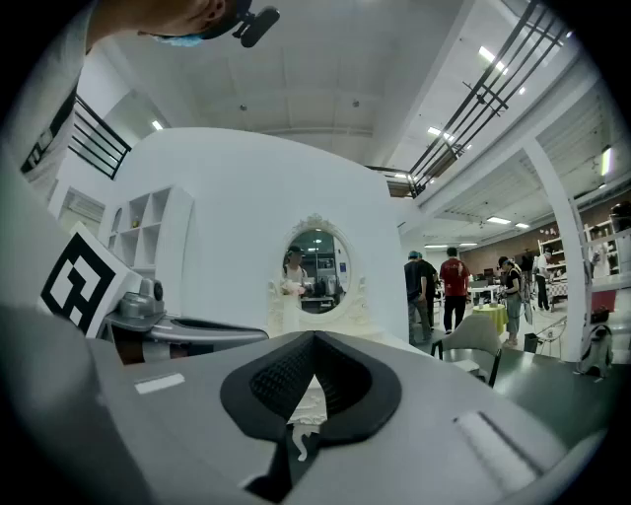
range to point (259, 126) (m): 3.747
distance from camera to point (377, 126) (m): 3.627
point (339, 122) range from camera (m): 3.738
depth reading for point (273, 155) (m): 1.162
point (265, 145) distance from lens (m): 1.191
